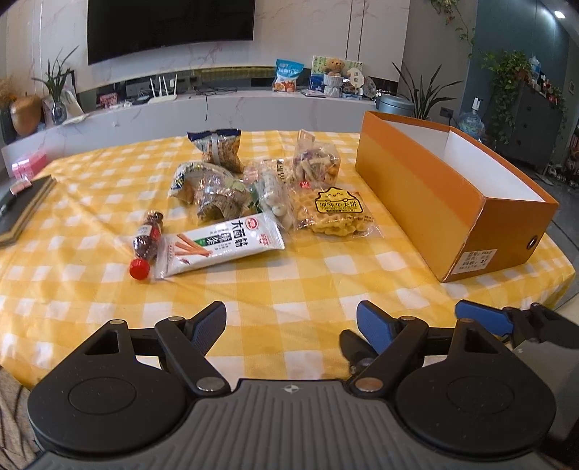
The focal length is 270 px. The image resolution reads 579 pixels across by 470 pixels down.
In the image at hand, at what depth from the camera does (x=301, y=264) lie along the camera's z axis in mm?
285

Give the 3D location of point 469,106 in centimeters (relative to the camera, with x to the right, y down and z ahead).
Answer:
(169.5, -128.9, 192.0)

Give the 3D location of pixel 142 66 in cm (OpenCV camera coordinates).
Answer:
(-105.5, -124.0, 139.1)

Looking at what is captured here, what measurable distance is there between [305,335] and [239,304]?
67mm

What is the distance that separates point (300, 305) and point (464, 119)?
99.32 inches

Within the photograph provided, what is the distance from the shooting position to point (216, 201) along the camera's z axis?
304mm

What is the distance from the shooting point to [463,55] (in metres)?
1.61

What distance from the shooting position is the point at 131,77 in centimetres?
142.3

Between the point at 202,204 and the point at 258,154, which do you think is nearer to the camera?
the point at 202,204

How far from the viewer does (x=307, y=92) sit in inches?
66.53

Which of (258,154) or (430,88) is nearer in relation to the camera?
(258,154)

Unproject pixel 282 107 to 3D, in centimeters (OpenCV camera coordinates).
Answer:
(-6.1, -86.9, 159.4)

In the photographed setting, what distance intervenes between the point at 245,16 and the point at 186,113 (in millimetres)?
762

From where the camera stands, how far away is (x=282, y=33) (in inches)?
57.03

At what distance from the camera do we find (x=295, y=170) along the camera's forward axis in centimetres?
38.7

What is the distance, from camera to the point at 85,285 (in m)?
0.23

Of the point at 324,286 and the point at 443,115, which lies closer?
the point at 324,286

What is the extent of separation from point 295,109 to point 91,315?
5.608 ft

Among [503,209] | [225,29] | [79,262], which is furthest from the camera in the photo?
[225,29]

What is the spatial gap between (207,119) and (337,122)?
0.87 m

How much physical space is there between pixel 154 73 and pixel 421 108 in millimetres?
2029

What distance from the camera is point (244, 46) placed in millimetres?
1473

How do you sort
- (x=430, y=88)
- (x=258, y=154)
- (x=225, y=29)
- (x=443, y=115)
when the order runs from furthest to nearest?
(x=443, y=115)
(x=430, y=88)
(x=225, y=29)
(x=258, y=154)
